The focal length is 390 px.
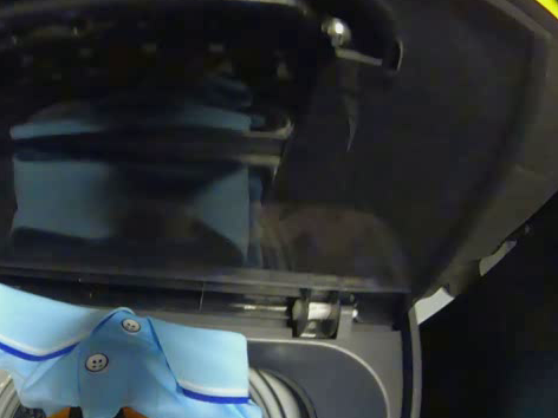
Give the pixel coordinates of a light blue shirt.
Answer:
[119, 377]

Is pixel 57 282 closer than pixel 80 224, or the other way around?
pixel 80 224

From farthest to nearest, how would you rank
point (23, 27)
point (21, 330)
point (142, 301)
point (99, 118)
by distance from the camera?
point (142, 301) > point (21, 330) > point (99, 118) > point (23, 27)

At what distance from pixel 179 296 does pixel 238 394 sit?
0.333 feet

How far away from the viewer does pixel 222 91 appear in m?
0.127

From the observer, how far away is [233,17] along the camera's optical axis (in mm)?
106

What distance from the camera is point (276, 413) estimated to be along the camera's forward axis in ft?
0.865

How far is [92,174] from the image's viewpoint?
15.1 cm

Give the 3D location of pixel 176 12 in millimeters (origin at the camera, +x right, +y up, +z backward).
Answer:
(-22, 69, -102)

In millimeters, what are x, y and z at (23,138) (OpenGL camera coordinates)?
(-99, 37, -129)

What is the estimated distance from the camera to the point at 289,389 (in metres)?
0.275

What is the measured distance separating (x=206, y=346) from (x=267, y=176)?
0.093m

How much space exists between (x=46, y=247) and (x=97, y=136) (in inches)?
4.00

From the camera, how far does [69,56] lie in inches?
4.17

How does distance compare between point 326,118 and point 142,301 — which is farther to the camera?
point 142,301

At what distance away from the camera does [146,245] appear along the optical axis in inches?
7.62

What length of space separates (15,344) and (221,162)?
141 mm

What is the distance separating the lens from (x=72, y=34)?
100 mm
